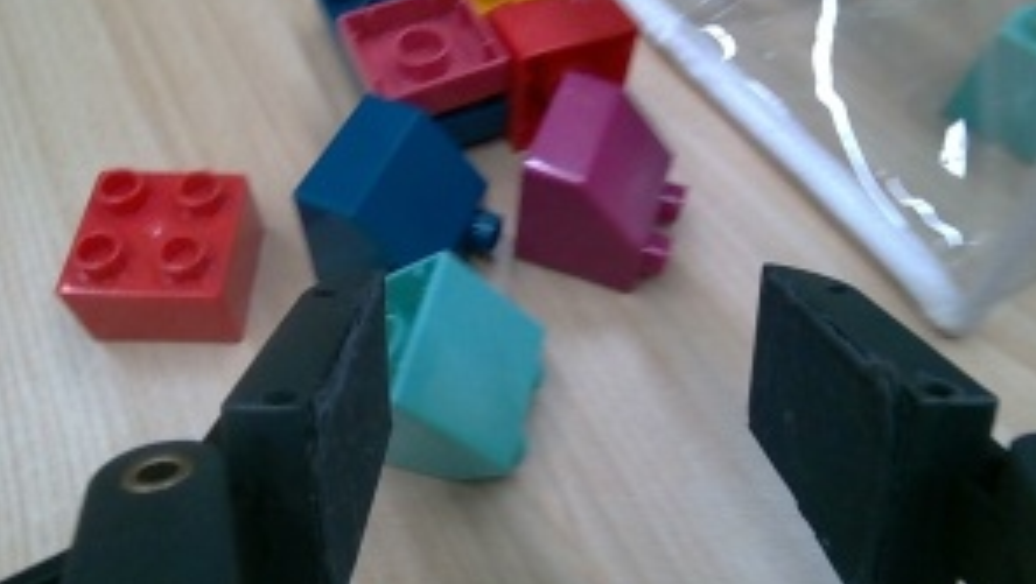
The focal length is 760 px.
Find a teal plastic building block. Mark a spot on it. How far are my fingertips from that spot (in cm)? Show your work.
Where the fingertips would meet: at (570, 328), depth ≈ 11.2 cm
Teal plastic building block: at (463, 333), depth ≈ 13.4 cm
Ahead = object depth − fingertip depth = 13.4 − 11.2 = 2.2 cm
Right of the fingertips ≈ -1.7 cm
Down from the fingertips ≈ 0.3 cm
Straight-line distance = √(ahead² + right² + down²) = √(2.2² + (-1.7)² + 0.3²) = 2.8 cm
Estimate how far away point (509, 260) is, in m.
0.177
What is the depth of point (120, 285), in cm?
14.6
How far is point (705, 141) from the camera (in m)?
0.201
